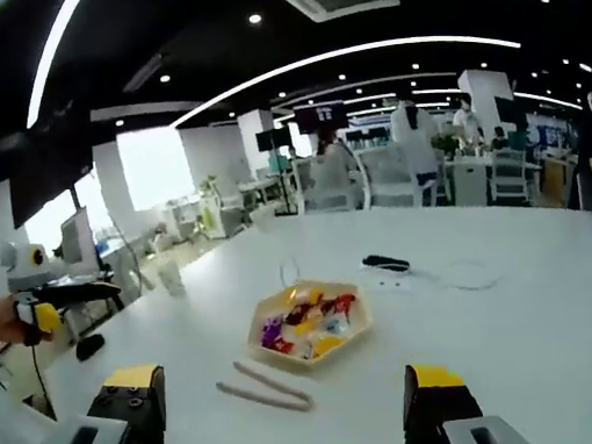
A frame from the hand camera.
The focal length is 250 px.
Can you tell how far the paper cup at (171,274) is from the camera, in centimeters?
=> 63.2 centimeters
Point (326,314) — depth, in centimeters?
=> 39.0 centimeters
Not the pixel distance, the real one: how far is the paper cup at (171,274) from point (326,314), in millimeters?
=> 479 millimeters
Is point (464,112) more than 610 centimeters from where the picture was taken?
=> no
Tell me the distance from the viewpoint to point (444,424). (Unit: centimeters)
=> 4.2 centimeters
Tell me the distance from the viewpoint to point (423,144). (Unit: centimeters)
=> 190.1 centimeters
